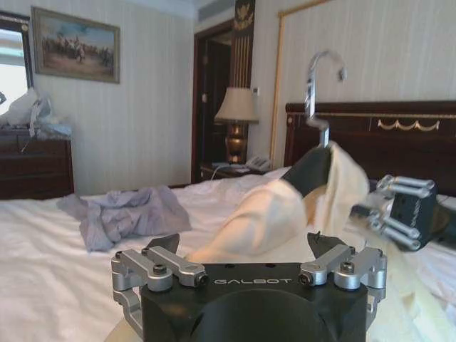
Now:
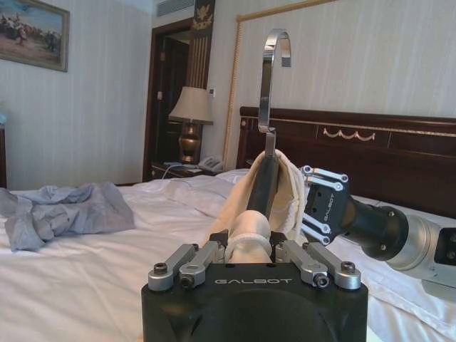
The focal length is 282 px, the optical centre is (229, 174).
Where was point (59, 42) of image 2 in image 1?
[112, 57]
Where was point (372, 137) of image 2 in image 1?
[436, 126]
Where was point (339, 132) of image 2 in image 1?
[396, 123]
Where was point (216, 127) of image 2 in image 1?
[262, 126]
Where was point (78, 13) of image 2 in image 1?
[127, 27]
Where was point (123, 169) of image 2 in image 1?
[173, 171]
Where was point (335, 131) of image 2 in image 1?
[391, 122]
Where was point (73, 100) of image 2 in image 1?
[126, 109]
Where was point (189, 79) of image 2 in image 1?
[232, 79]
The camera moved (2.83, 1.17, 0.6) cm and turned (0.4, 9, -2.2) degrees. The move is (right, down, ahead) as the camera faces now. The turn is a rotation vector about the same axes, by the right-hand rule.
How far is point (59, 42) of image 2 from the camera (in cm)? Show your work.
Same point in image 1: (112, 57)
Lens distortion: small
Corrected for the turn = (112, 57) rotated by (-0.4, -9, 2.2) degrees = (62, 44)
Parallax in x = 62 - 59 = 3 px, too small to triangulate
Estimated depth: about 287.0 cm
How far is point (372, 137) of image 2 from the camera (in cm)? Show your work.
Same point in image 1: (436, 126)
Lens distortion: small
Corrected for the turn = (436, 126) rotated by (-0.4, -9, 2.2) degrees = (376, 139)
Parallax in x = 376 - 372 = 4 px, too small to triangulate
Estimated depth: about 176.2 cm
